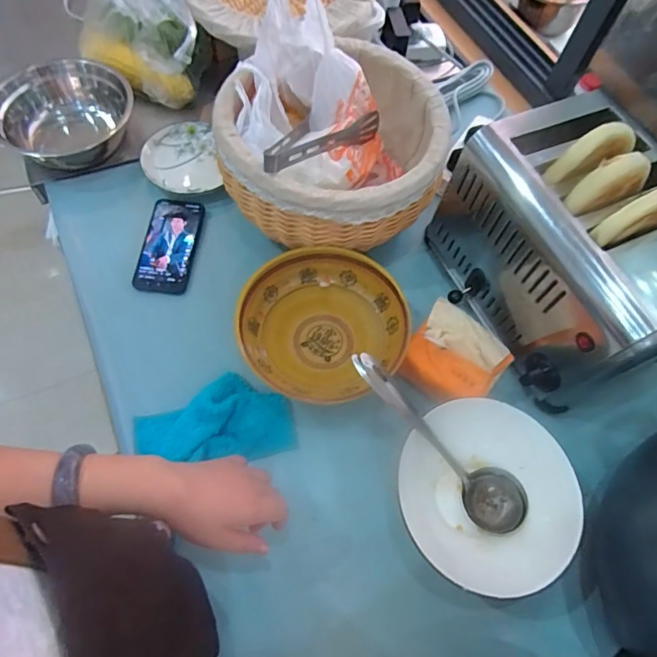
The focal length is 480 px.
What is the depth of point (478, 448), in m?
0.50
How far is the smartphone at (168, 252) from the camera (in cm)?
69.1
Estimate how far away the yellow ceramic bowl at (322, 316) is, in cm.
60.6
